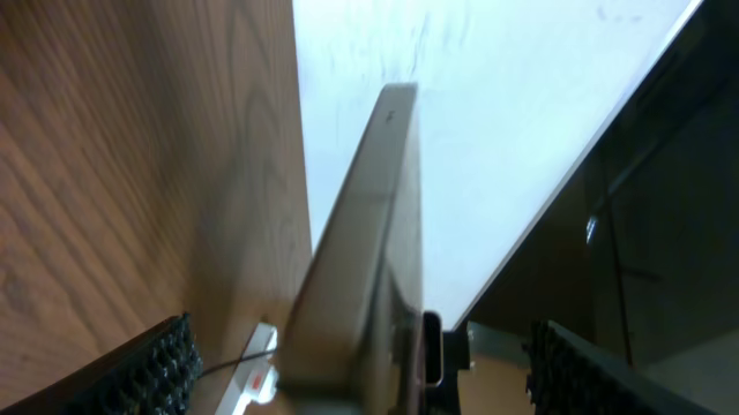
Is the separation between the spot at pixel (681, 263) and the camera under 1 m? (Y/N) N.
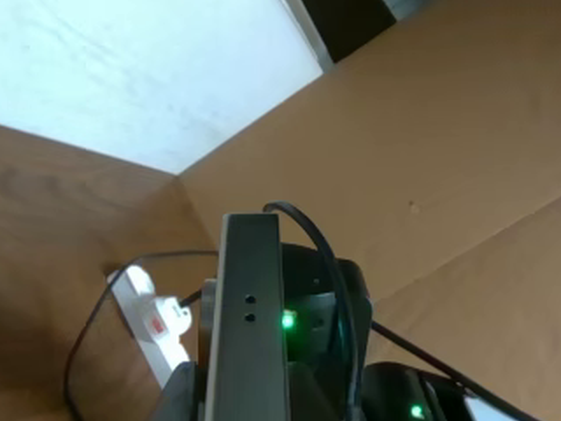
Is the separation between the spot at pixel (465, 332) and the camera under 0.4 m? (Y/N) N.
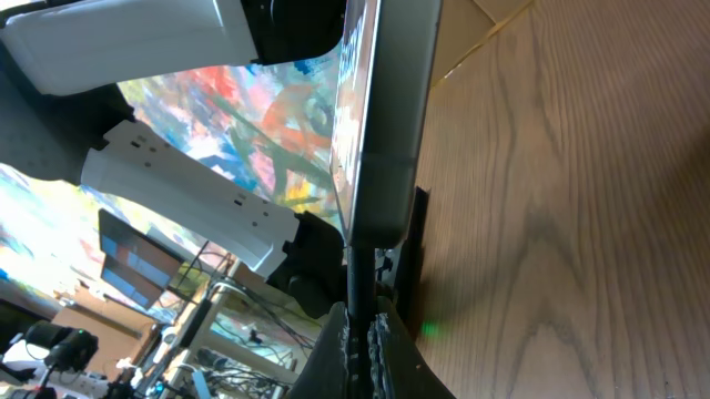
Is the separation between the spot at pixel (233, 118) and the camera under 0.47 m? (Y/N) N.
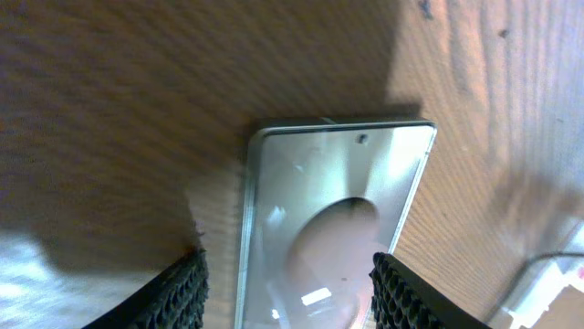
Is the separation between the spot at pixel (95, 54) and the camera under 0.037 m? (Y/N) N.
